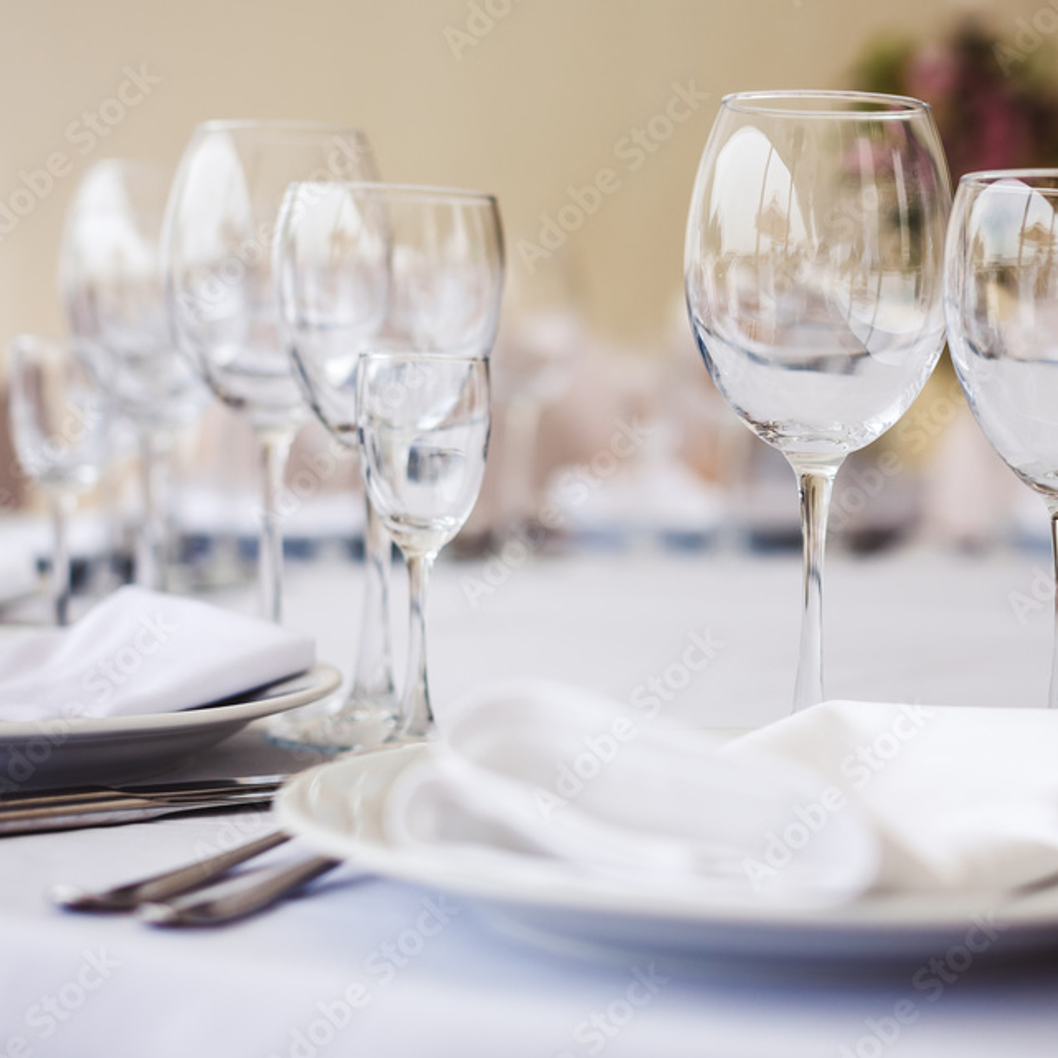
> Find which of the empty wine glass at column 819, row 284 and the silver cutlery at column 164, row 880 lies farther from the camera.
I'd go with the empty wine glass.
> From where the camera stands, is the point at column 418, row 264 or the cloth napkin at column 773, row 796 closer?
The cloth napkin at column 773, row 796 is nearer the lens.
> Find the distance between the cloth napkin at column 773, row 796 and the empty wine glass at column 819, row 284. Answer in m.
About 0.218 m apart.
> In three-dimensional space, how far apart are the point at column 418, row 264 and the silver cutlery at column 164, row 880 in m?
Around 0.344 m, point to point.
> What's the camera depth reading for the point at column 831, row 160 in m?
The camera is 0.723 m from the point at column 831, row 160.
